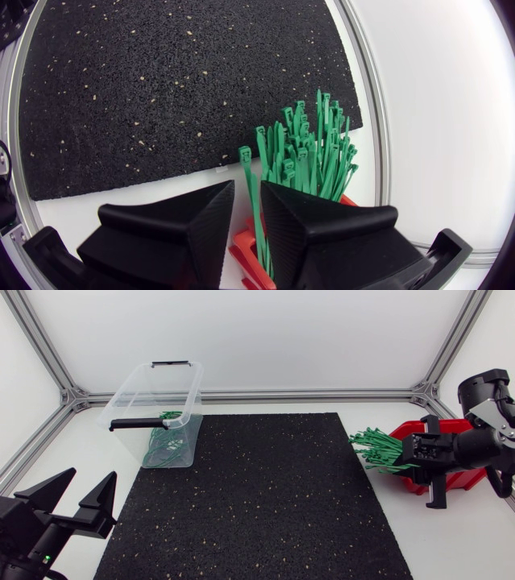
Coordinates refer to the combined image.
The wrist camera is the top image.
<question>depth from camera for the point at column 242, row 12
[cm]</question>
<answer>22.7 centimetres</answer>
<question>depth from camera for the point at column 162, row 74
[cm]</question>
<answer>17.8 centimetres</answer>
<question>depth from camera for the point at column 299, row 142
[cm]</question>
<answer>14.1 centimetres</answer>
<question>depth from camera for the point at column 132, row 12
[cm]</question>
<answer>15.6 centimetres</answer>
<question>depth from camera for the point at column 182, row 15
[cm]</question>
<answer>18.8 centimetres</answer>
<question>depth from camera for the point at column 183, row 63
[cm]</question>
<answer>18.9 centimetres</answer>
